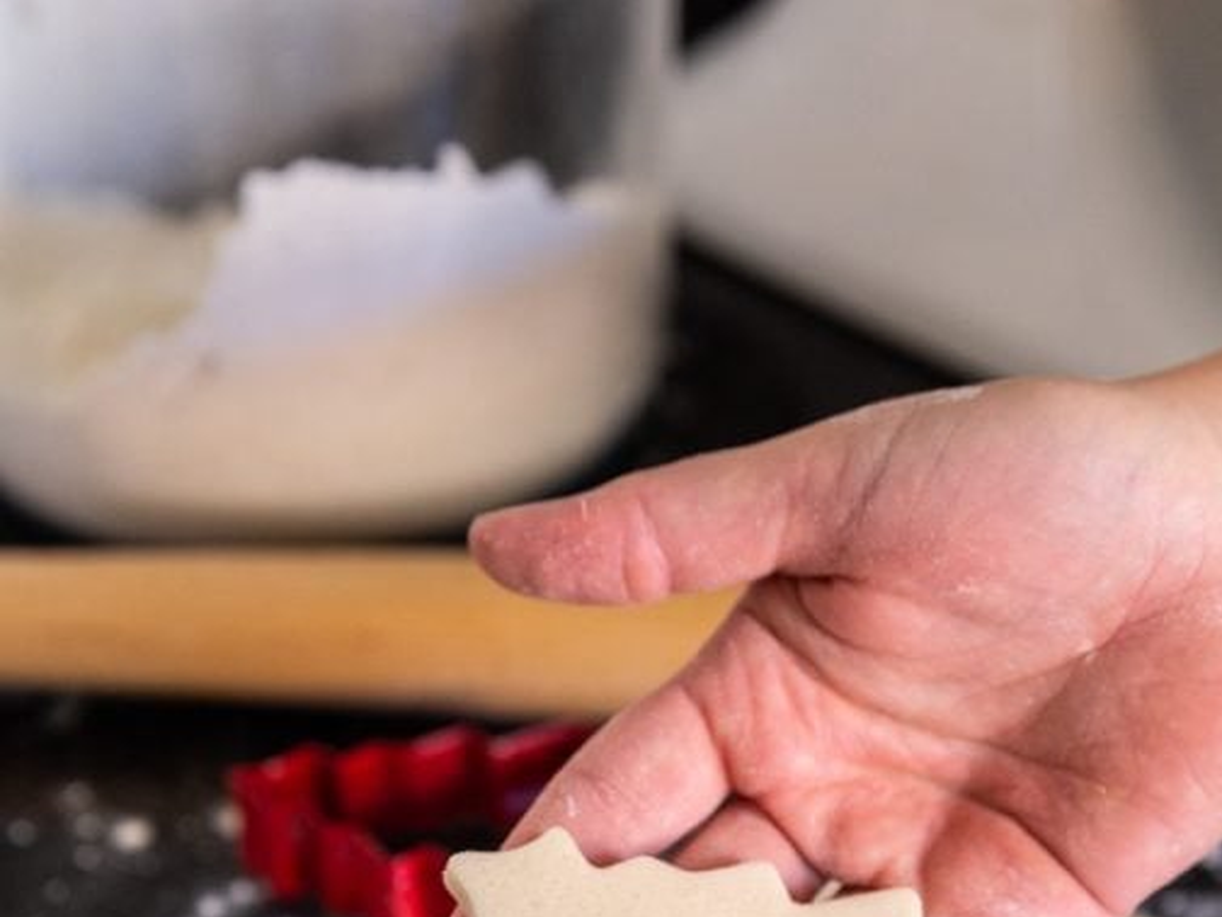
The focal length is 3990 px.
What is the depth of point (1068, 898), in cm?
65.5
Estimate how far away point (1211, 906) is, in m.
0.76
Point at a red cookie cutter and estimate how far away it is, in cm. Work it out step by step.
Location: (384, 809)
Endpoints: (243, 859), (585, 738)
Size in pixels = √((585 - 243)² + (859 - 738)²) = 363 px
Actual size ≈ 7.0 cm
Depth = focal length · actual size / size in pixels = 3990 · 7.0 / 363 = 76.9 cm
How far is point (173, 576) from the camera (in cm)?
78.7
